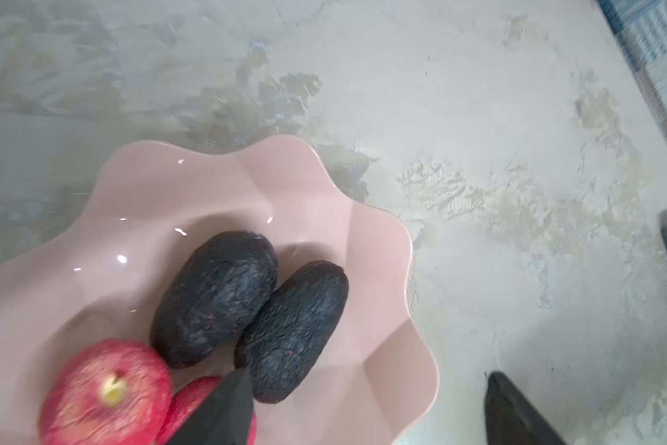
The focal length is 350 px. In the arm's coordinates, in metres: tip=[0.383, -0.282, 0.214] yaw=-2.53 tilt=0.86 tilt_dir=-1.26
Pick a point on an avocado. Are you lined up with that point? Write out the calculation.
Avocado: at (281, 342)
Going straight down, the gripper lands at: (288, 356)
Gap right in the picture: about -0.005 m
Gap up in the picture: about 0.007 m
Picture right, in the arm's axes = (cos(yaw), sin(yaw)) = (cos(-2.53), sin(-2.53)) = (-0.819, -0.574)
Picture up, in the arm's axes = (-sin(yaw), cos(yaw)) = (0.574, -0.819)
Move = gap right * picture right + gap up * picture up = -0.005 * (-0.819, -0.574) + 0.007 * (0.574, -0.819) = (0.008, -0.003) m
Target = tip + move = (0.383, -0.282) + (0.008, -0.003) = (0.391, -0.285) m
Length of the move = sqrt(0.008^2 + (-0.003)^2) = 0.009 m
Lined up (within 0.02 m)? 0.009 < 0.02, so yes
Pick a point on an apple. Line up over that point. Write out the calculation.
Apple: at (105, 406)
Going straight down, the gripper lands at: (288, 356)
Gap right in the picture: about -0.088 m
Gap up in the picture: about -0.017 m
Picture right, in the arm's axes = (cos(yaw), sin(yaw)) = (cos(-2.53), sin(-2.53)) = (-0.819, -0.574)
Picture up, in the arm's axes = (-sin(yaw), cos(yaw)) = (0.574, -0.819)
Move = gap right * picture right + gap up * picture up = -0.088 * (-0.819, -0.574) + (-0.017) * (0.574, -0.819) = (0.062, 0.064) m
Target = tip + move = (0.383, -0.282) + (0.062, 0.064) = (0.445, -0.218) m
Length of the move = sqrt(0.062^2 + 0.064^2) = 0.089 m
Lined up already (within 0.02 m)? 0.089 >= 0.02, so no
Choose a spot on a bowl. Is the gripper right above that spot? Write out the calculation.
Bowl: at (80, 290)
Going straight down, the gripper lands at: (288, 356)
Gap right in the picture: about -0.121 m
Gap up in the picture: about 0.036 m
Picture right, in the arm's axes = (cos(yaw), sin(yaw)) = (cos(-2.53), sin(-2.53)) = (-0.819, -0.574)
Picture up, in the arm's axes = (-sin(yaw), cos(yaw)) = (0.574, -0.819)
Move = gap right * picture right + gap up * picture up = -0.121 * (-0.819, -0.574) + 0.036 * (0.574, -0.819) = (0.120, 0.040) m
Target = tip + move = (0.383, -0.282) + (0.120, 0.040) = (0.503, -0.242) m
Length of the move = sqrt(0.120^2 + 0.040^2) = 0.126 m
Lined up (within 0.02 m)? 0.126 >= 0.02, so no
